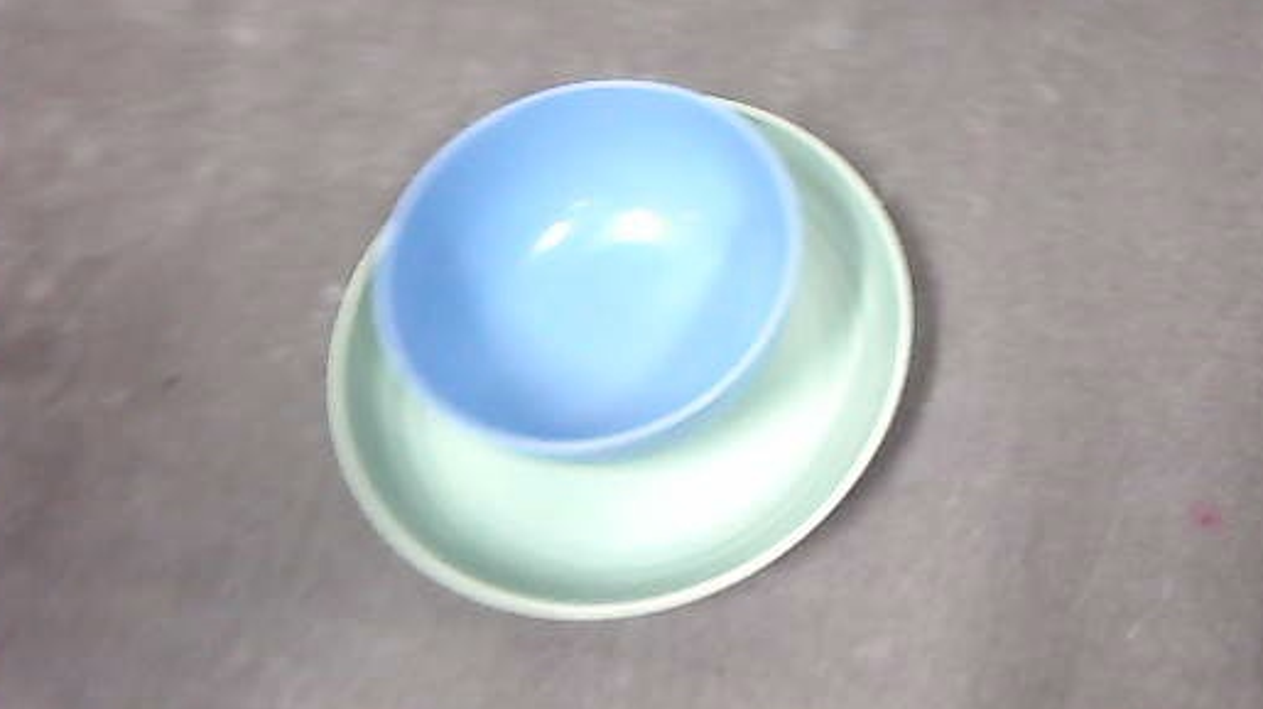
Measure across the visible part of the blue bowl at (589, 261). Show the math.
Real size ≈ 13.3 cm
Edge pixels: (446, 409), (736, 119)
Apparent size = √((736 - 446)² + (409 - 119)²) = 410 px
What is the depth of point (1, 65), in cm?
49.1
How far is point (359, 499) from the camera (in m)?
0.365
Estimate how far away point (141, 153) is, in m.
0.461
